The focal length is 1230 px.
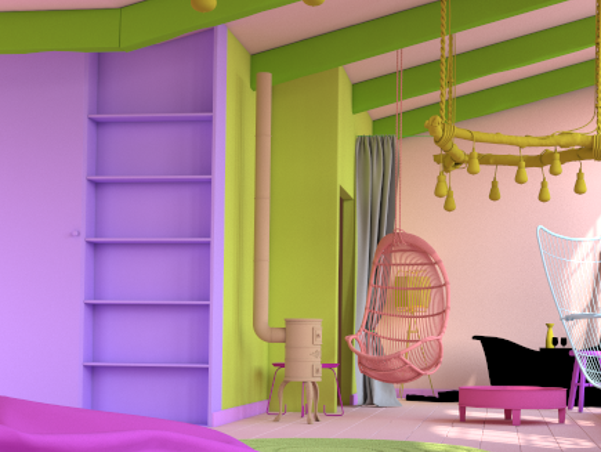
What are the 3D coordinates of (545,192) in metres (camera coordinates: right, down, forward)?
(2.02, -0.27, 10.14)

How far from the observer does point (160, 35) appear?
8528 mm

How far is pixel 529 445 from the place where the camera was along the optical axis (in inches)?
304

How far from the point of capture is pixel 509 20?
452 inches

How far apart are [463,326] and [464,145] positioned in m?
2.12

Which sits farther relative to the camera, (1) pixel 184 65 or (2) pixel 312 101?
(2) pixel 312 101

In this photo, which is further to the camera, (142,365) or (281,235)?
(281,235)

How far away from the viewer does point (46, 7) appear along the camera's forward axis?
8.61 m

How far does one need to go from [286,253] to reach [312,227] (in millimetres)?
342

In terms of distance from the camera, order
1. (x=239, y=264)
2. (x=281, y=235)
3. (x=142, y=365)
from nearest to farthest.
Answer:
(x=142, y=365) < (x=239, y=264) < (x=281, y=235)

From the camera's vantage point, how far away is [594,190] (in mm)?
14094

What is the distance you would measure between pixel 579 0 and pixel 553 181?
319 cm

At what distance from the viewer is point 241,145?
10108 mm

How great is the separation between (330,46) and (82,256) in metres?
2.81

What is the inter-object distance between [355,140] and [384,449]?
644 cm

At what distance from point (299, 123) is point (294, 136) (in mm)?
121

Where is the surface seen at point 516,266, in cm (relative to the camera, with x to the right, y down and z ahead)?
(250, 47, 1415)

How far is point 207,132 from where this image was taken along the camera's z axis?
9485 mm

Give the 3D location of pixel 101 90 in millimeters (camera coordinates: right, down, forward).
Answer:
(-1549, -1050, 9648)

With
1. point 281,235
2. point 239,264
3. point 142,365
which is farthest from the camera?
point 281,235

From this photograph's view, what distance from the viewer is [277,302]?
1126 cm

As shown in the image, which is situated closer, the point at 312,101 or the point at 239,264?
the point at 239,264

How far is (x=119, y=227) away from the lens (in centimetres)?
952
